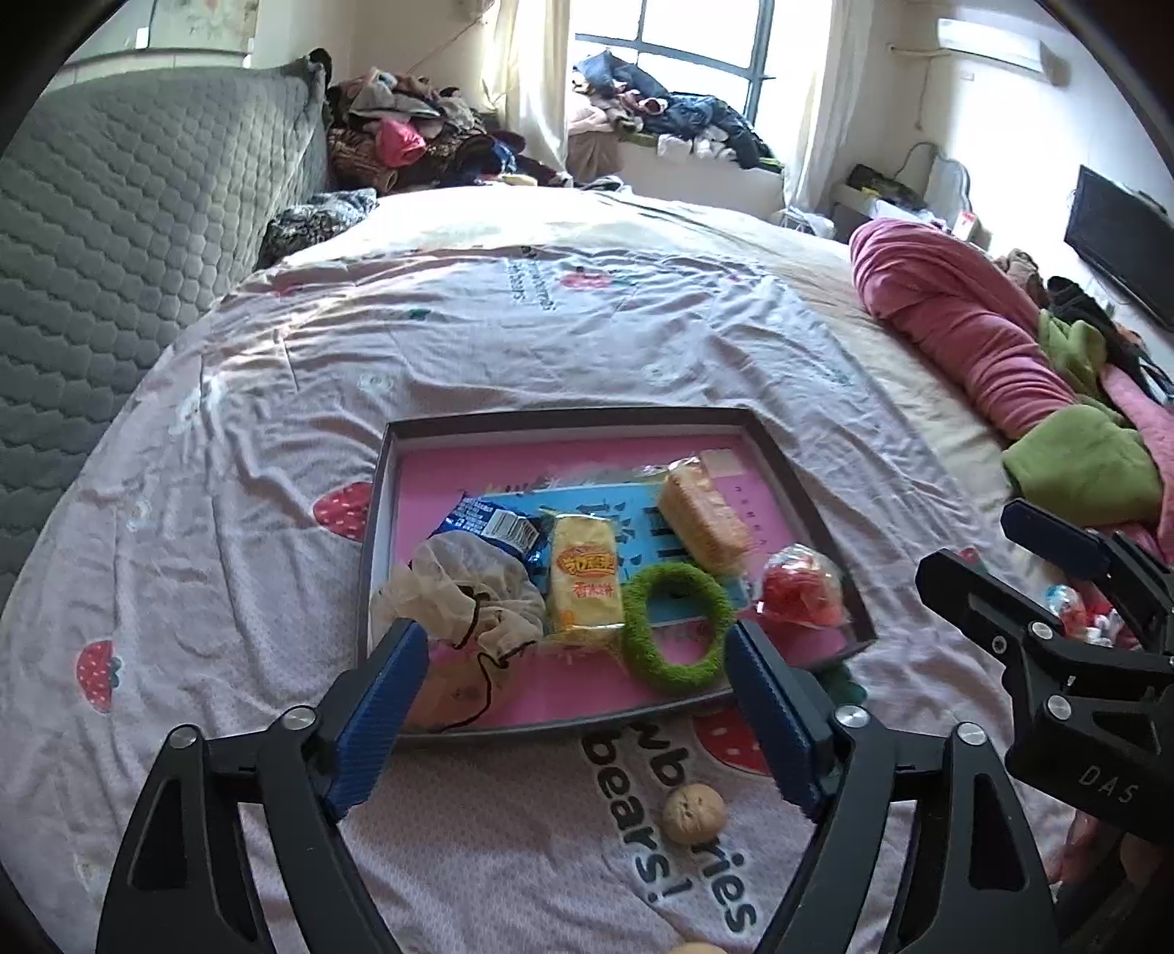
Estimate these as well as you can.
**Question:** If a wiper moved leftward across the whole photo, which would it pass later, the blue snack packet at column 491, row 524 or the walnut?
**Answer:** The blue snack packet

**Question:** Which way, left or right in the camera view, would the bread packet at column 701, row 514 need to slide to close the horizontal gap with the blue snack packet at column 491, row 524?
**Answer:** Left

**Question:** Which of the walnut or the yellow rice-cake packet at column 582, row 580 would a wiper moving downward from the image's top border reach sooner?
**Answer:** The yellow rice-cake packet

